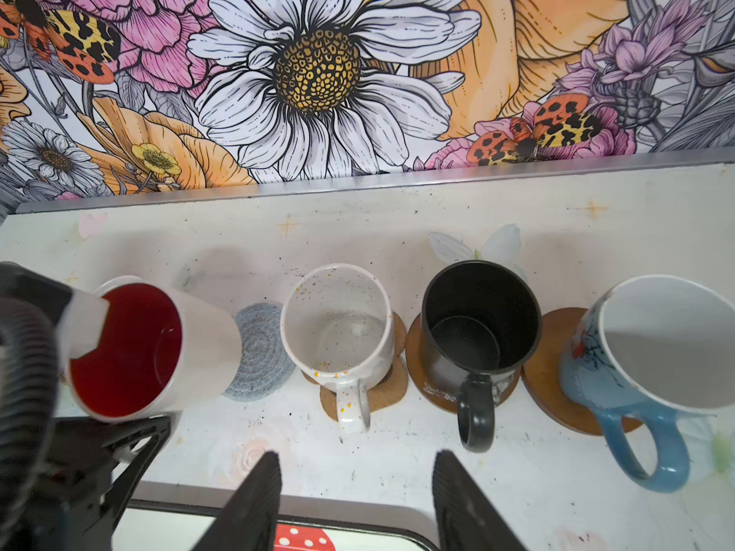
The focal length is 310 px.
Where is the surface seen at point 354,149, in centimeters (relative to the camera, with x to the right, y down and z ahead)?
(-2.0, -16.3, 44.0)

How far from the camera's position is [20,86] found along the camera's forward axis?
0.379 metres

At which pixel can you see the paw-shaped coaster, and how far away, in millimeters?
(382, 401), 300 millimeters

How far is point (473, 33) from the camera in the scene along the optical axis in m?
0.320

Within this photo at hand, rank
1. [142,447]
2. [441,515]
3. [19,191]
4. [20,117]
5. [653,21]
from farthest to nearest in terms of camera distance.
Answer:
[19,191]
[20,117]
[653,21]
[142,447]
[441,515]

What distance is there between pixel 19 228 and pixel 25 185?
82mm

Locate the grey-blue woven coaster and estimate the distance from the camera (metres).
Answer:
(260, 352), 0.338 metres

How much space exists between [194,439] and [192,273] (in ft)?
0.652

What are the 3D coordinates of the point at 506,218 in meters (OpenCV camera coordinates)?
(0.168, -0.063, 0.385)

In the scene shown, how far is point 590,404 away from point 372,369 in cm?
17.3

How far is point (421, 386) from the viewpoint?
29.5cm

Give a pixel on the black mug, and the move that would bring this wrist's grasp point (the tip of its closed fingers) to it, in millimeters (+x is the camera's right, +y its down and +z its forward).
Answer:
(477, 324), offset (112, -9, 215)

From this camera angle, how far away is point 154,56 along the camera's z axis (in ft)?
1.132

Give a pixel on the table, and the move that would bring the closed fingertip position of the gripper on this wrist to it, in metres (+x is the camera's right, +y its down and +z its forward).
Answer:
[400, 229], offset (0.046, -0.108, 0.306)

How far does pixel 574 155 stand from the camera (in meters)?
0.438

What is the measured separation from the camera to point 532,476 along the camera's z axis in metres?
0.261

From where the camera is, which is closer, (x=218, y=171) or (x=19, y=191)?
(x=218, y=171)

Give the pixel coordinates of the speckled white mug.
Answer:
(338, 334)

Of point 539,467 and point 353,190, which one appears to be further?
point 353,190

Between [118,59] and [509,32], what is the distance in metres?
0.419

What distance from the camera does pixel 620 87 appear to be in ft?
1.186

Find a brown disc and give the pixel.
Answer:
(415, 362)

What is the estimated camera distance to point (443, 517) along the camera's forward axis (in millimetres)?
79
